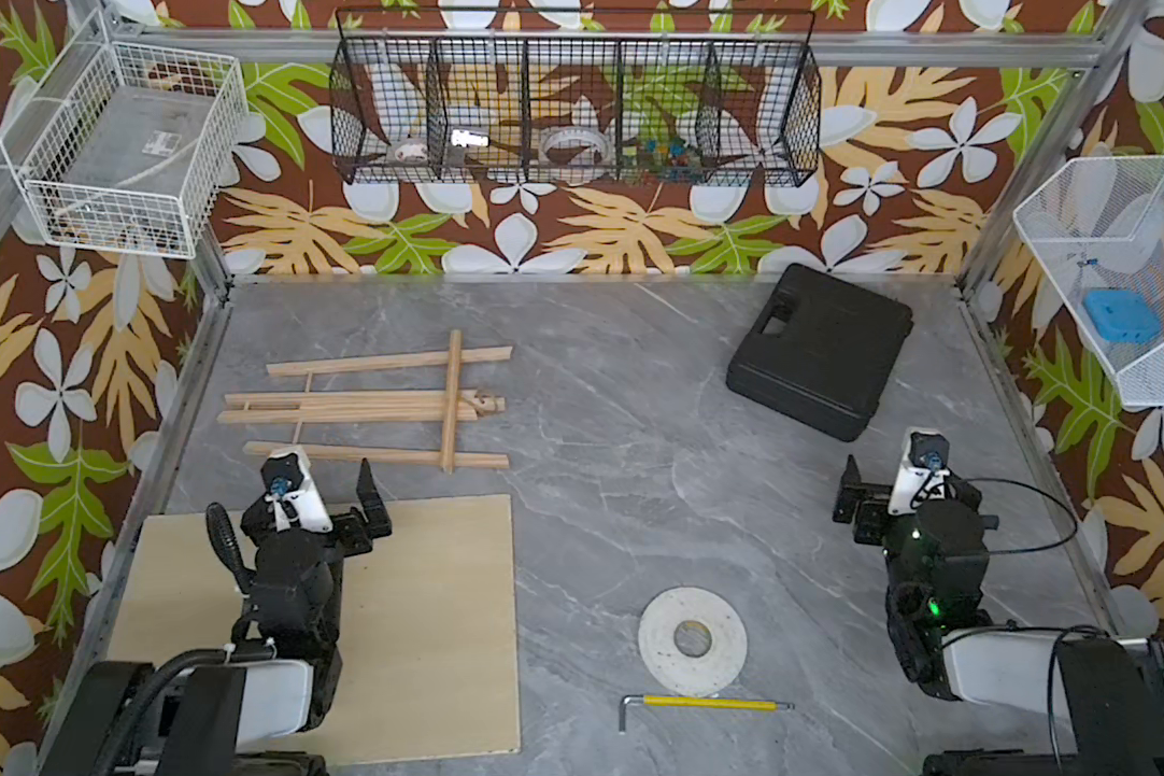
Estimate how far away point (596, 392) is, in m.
1.098
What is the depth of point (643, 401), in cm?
109.5
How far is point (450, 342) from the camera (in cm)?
111.1
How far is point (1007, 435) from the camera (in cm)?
106.4
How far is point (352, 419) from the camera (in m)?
1.072
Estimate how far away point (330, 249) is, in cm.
122.9
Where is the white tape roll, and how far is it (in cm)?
(679, 673), 85.4 cm
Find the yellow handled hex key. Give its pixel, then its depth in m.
(641, 700), 0.837 m
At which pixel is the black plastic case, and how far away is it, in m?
(819, 335), 1.096 m
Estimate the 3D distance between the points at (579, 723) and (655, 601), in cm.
15.8
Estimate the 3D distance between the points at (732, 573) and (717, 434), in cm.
19.4
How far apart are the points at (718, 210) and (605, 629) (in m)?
0.626
